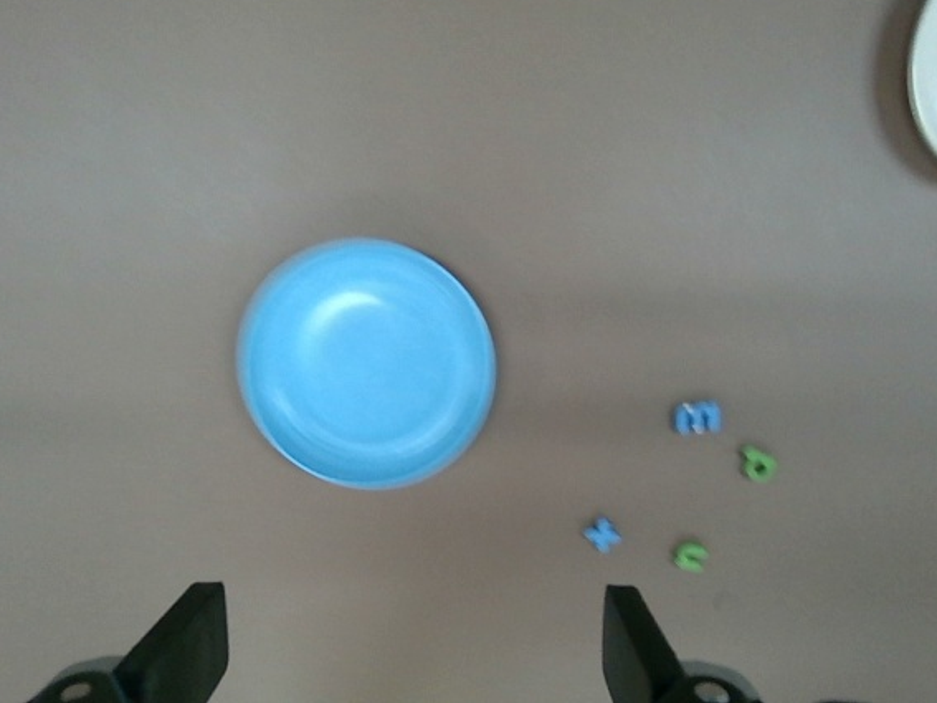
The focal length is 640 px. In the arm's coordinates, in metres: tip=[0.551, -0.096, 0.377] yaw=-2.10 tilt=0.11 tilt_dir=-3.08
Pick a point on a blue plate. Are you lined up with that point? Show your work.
Blue plate: pixel (367, 363)
Going straight down, the gripper lands at: (414, 374)
Gap right in the image ≈ -0.039 m
Gap up in the image ≈ 0.011 m
Image right, in the arm's axes = (cos(yaw), sin(yaw)) = (cos(-2.10), sin(-2.10)) = (-0.505, -0.863)
Image up, in the arm's axes = (-sin(yaw), cos(yaw)) = (0.863, -0.505)
Move = gap right · image right + gap up · image up = -0.039 · (-0.505, -0.863) + 0.011 · (0.863, -0.505) = (0.029, 0.028) m
Goal = tip + move = (0.551, -0.096) + (0.029, 0.028) = (0.580, -0.068) m
Length of the move = √(0.029² + 0.028²) = 0.040 m
Lined up (within 0.02 m)? 0.040 ≥ 0.02, so no
